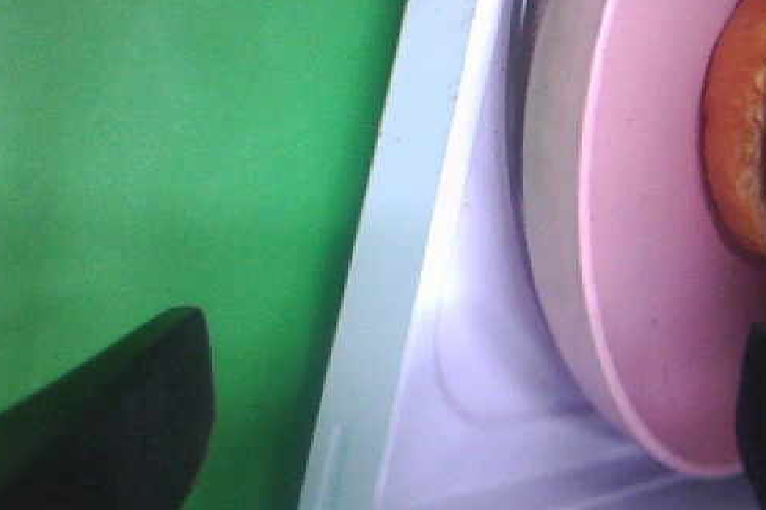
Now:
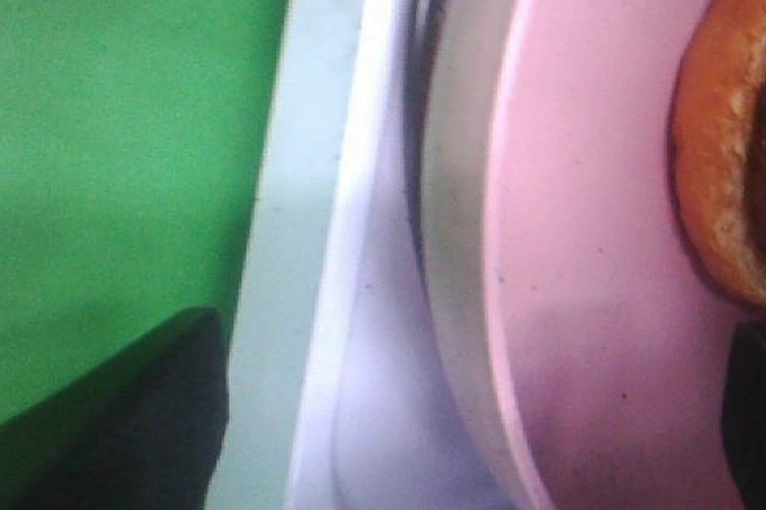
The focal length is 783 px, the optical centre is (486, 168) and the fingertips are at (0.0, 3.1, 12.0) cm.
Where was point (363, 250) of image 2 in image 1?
[467, 175]
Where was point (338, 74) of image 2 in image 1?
[456, 34]
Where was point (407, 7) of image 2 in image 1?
out of view
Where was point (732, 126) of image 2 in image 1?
[755, 98]
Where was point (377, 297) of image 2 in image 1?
[474, 213]
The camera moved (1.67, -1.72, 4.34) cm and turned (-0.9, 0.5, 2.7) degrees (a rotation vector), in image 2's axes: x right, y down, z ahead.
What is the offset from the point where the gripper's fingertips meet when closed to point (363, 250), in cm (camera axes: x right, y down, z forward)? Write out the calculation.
Match in image 1: (467, 175)
Lens distortion: small
With the camera's turn undone = (467, 175) rotated by (0.9, -0.5, -2.7) degrees = (460, 164)
Disparity in x = 460 - 363 = 97 px
Pixels from centre = 460 - 486 = -26 px
Depth = (focal length · move right - pixels from centre · move ahead) / disparity = (783 · 1.67 - (-26) · 4.34) / 97 = (1307.61 - (-112.84)) / 97 = 1420.45 / 97 = 14.6 cm
Right of the camera = (x - centre x) · depth / focal length = (363 - 486) · 14.6 / 783 = -2.3 cm
Down from the camera = (y - centre y) · depth / focal length = (250 - 168) · 14.6 / 783 = 1.5 cm
Offset = (right, down, depth) - fingertips = (-2.3, 1.5, 14.6) - (0.0, 3.1, 12.0) = (-2.3, -1.6, 2.6) cm
Between the fingers? no
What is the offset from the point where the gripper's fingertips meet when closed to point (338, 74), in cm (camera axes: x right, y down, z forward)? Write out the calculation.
Match in image 1: (456, 34)
Lens distortion: small
With the camera's turn undone = (456, 34) rotated by (0.9, -0.5, -2.7) degrees = (442, 23)
Disparity in x = 442 - 338 = 104 px
Pixels from centre = 442 - 486 = -44 px
Depth = (focal length · move right - pixels from centre · move ahead) / disparity = (783 · 1.67 - (-44) · 4.34) / 104 = (1307.61 - (-190.96)) / 104 = 1498.57 / 104 = 14.4 cm
Right of the camera = (x - centre x) · depth / focal length = (338 - 486) · 14.4 / 783 = -2.7 cm
Down from the camera = (y - centre y) · depth / focal length = (74 - 168) · 14.4 / 783 = -1.7 cm
Offset = (right, down, depth) - fingertips = (-2.7, -1.7, 14.4) - (0.0, 3.1, 12.0) = (-2.7, -4.8, 2.4) cm
Between the fingers? no
